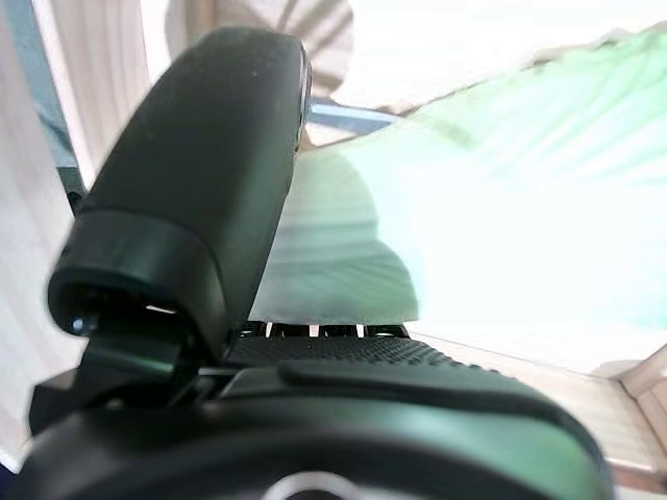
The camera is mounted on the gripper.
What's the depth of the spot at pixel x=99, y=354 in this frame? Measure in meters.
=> 0.051 m
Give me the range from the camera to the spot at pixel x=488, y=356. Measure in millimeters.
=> 236 mm
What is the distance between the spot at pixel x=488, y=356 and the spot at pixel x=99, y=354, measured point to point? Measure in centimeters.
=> 26.0 cm
